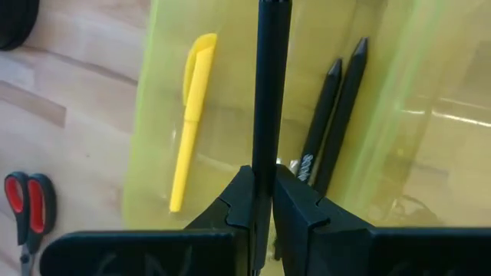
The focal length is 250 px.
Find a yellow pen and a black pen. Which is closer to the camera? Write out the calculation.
Yellow pen: pixel (200, 57), depth ≈ 17.6 cm
Black pen: pixel (355, 70), depth ≈ 14.7 cm
Depths: 14.7 < 17.6
Closer to the camera: black pen
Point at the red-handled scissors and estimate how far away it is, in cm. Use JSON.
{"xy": [29, 190], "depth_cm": 27.0}
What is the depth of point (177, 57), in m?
0.198
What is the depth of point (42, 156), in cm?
27.2
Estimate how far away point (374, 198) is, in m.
0.159
